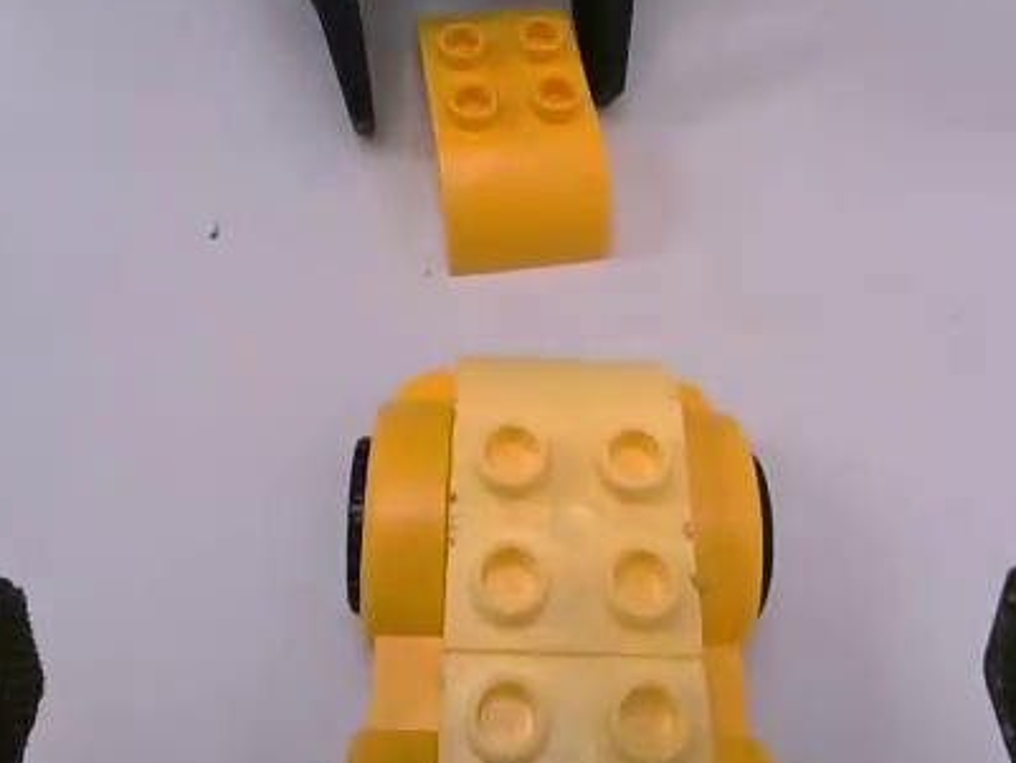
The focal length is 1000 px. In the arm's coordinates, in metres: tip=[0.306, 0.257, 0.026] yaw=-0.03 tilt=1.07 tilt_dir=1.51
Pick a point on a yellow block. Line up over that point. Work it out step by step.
Yellow block: pixel (525, 178)
Going straight down, the gripper lands at: (497, 690)
Gap right in the image: about 0.006 m
Gap up in the image: about 0.094 m
Image right, in the arm's axes = (cos(yaw), sin(yaw)) = (cos(-0.03), sin(-0.03)) = (1.000, -0.030)
Image up, in the arm's axes = (-sin(yaw), cos(yaw)) = (0.030, 1.000)
Move = gap right * image right + gap up * image up = 0.006 * (1.000, -0.030) + 0.094 * (0.030, 1.000) = (0.009, 0.094) m
Goal = tip + move = (0.306, 0.257) + (0.009, 0.094) = (0.315, 0.351) m
Distance to move = sqrt(0.009^2 + 0.094^2) = 0.094 m
Lined up already (within 0.02 m)? 0.094 >= 0.02, so no
